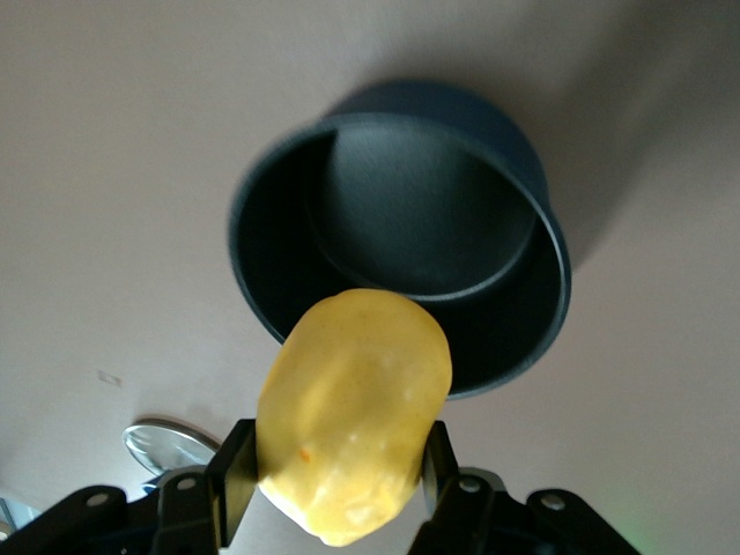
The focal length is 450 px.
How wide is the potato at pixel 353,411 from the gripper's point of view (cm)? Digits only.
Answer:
6.0
